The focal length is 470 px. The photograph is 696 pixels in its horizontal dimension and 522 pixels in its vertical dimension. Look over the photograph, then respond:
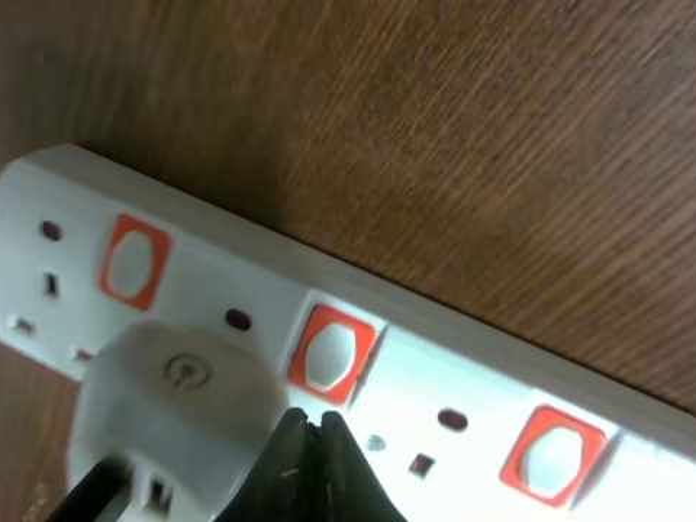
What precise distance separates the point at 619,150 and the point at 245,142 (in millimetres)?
83

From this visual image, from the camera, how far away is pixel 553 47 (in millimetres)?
92

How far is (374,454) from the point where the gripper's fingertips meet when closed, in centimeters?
2.9

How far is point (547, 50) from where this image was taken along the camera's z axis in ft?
0.303

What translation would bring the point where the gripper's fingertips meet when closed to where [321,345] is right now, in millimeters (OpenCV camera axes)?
(0, -15, 16)

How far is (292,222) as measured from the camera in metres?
0.125

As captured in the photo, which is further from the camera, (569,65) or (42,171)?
(42,171)

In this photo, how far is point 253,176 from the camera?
4.79 inches

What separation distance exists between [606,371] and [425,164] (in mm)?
69

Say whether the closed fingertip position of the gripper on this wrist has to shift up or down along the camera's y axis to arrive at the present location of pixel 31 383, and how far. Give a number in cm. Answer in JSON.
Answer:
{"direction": "down", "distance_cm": 2.0}

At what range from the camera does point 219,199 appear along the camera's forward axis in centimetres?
12.8

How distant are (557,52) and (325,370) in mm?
82

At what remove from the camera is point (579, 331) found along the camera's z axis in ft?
0.384

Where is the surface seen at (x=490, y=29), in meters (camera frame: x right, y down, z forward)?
(0.028, -0.045, 0.093)

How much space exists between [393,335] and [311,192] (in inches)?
1.62

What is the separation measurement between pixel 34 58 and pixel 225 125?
60mm

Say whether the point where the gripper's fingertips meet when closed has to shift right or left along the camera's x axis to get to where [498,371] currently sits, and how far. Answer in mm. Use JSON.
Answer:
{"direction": "right", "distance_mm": 39}

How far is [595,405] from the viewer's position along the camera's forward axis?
0.353 feet

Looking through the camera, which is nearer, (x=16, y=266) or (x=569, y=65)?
(x=569, y=65)

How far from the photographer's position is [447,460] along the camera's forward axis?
0.370ft

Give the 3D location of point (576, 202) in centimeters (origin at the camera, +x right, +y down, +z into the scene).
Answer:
(4.9, -1.3, 10.4)

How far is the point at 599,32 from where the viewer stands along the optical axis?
8.9cm

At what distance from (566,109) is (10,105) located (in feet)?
0.489

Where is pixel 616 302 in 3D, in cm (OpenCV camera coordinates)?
(6.1, 0.9, 11.1)
